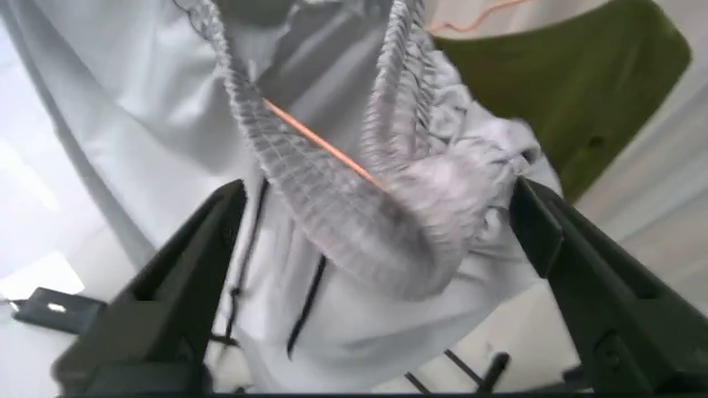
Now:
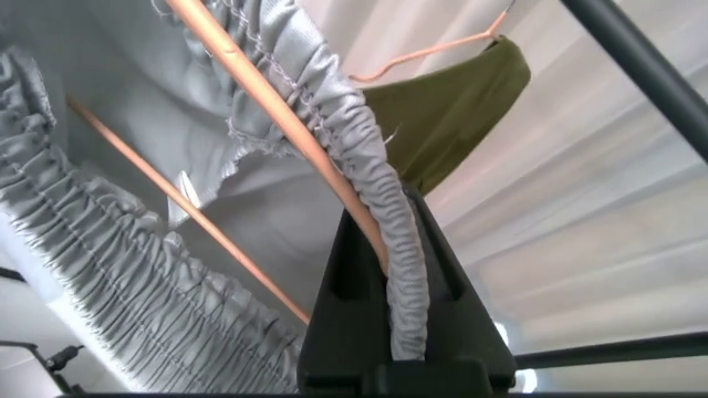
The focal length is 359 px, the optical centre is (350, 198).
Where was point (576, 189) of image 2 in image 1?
[695, 116]
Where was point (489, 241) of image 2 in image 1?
[598, 201]
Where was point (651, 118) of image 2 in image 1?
out of view
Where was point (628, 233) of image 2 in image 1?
out of view
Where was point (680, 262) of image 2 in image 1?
out of view
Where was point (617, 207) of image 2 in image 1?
out of view
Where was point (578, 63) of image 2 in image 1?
out of view
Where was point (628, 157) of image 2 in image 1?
out of view
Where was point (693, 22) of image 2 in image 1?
out of view
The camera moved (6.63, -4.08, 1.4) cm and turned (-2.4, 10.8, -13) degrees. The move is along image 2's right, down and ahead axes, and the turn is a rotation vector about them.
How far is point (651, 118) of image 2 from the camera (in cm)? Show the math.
In image 1: out of view, so can't triangulate
Depth ≈ 81.3 cm
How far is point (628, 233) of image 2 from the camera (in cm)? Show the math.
In image 1: out of view, so can't triangulate
Depth ≈ 95.2 cm
